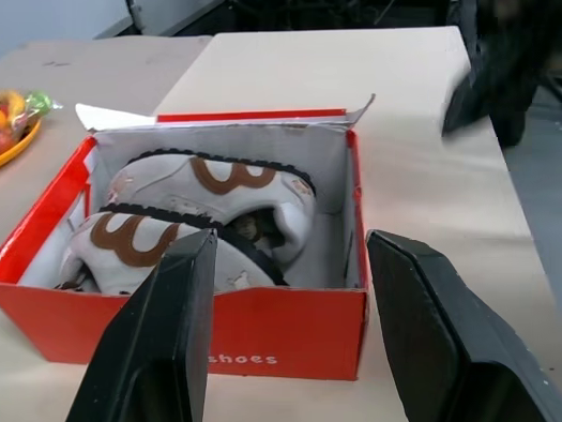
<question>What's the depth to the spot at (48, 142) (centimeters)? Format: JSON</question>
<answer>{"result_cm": 48.1}</answer>
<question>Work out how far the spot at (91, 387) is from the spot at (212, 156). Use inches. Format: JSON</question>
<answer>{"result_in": 10.4}</answer>
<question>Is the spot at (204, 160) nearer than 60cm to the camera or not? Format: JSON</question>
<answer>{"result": true}</answer>
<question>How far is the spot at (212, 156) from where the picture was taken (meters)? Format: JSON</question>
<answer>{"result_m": 0.313}</answer>
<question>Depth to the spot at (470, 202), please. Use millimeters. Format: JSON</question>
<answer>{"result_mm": 341}</answer>
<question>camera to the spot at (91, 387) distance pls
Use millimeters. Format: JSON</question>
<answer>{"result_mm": 58}</answer>
